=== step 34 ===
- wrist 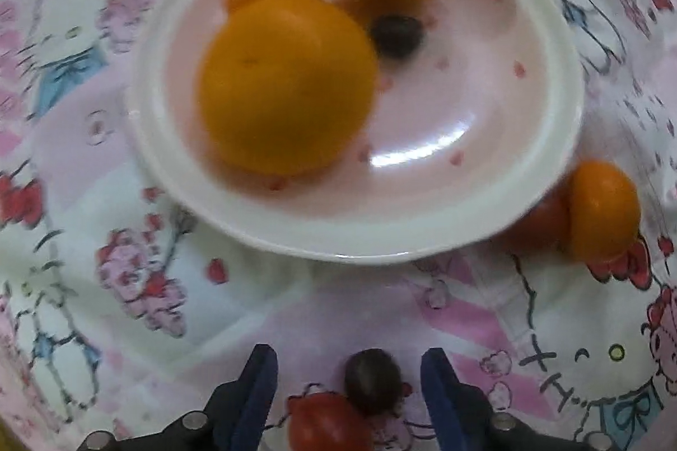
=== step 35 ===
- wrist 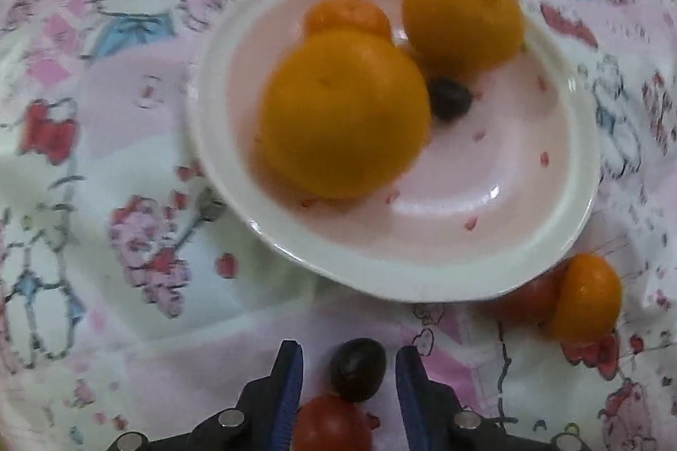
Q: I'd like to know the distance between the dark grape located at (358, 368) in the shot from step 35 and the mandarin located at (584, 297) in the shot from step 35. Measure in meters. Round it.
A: 0.10 m
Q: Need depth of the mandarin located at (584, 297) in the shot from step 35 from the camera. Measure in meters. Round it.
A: 0.12 m
